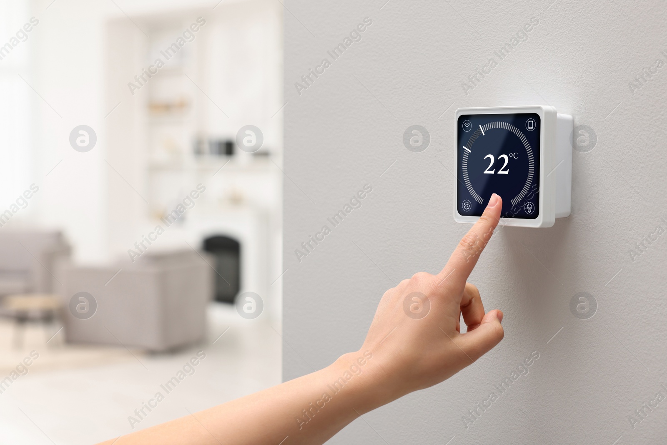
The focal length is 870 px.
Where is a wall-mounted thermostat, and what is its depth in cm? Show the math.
Position in the image: (514, 164)
Opposite edges: (457, 134), (570, 192)
Apparent size = sqrt((570 - 457)^2 + (192 - 134)^2) = 127 px
Real size: about 9.0 cm
Depth = focal length * real size / apparent size = 870 * 9.0 / 127 = 61.7 cm
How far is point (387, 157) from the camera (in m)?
0.726
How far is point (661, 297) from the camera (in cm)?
60.1
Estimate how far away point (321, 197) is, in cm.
77.4
